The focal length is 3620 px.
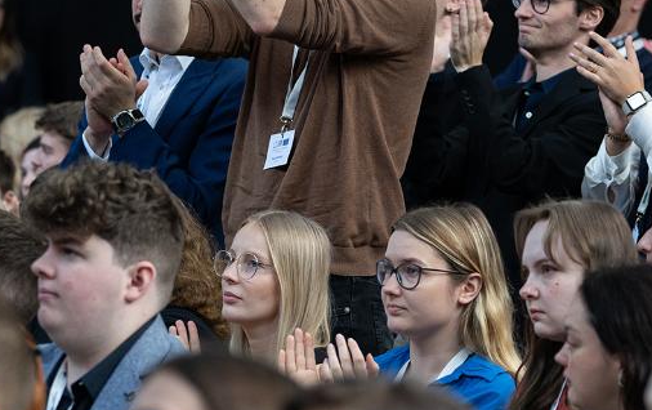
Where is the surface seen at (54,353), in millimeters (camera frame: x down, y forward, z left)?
(306, 7445, 558)

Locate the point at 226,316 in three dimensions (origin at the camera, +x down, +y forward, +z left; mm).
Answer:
(258, 8364, 231)

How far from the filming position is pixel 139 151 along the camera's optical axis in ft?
30.1

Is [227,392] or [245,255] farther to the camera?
[245,255]

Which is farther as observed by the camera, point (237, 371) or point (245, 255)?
point (245, 255)

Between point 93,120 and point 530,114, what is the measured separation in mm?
1218

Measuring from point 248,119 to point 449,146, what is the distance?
36.5 inches

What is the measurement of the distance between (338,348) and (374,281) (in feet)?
2.99

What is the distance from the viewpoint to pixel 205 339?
806cm

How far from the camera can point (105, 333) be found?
21.8ft

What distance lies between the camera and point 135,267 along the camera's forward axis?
673 centimetres

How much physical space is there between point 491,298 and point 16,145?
6.38m

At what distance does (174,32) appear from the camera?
786 cm

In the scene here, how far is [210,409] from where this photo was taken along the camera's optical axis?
4432 mm

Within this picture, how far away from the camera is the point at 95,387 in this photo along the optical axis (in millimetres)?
6510

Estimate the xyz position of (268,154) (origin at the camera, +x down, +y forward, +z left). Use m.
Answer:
(-0.12, 8.45, 0.13)

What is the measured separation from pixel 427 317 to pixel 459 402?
4049mm

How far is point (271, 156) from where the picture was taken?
8422 mm

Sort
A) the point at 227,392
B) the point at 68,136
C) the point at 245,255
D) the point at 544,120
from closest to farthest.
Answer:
1. the point at 227,392
2. the point at 245,255
3. the point at 544,120
4. the point at 68,136

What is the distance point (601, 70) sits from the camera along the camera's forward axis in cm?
885

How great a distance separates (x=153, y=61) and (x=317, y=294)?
1.88 metres

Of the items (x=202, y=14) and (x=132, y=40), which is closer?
(x=202, y=14)

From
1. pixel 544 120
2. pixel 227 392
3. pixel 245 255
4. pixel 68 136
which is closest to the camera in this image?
pixel 227 392
